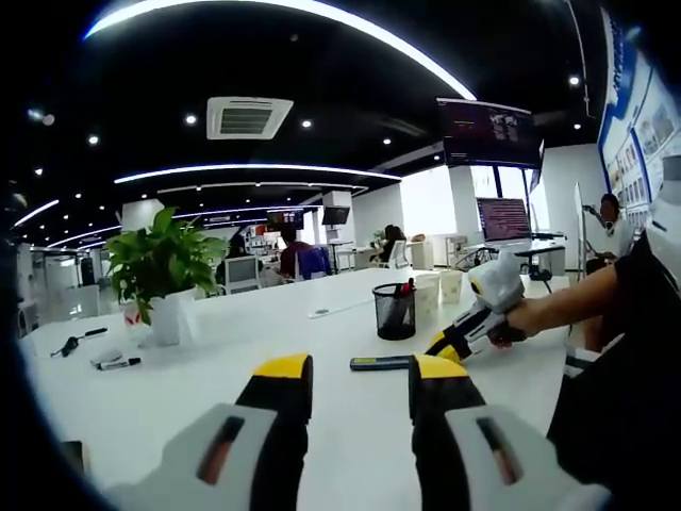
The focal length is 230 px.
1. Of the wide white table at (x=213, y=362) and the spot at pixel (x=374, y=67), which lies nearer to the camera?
the wide white table at (x=213, y=362)
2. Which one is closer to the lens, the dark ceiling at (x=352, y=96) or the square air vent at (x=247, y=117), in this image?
the square air vent
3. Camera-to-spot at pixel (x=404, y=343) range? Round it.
0.4 m
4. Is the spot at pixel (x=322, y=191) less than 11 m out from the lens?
yes
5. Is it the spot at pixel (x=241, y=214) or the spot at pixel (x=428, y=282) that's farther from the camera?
the spot at pixel (x=241, y=214)
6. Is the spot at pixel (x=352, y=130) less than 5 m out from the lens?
yes
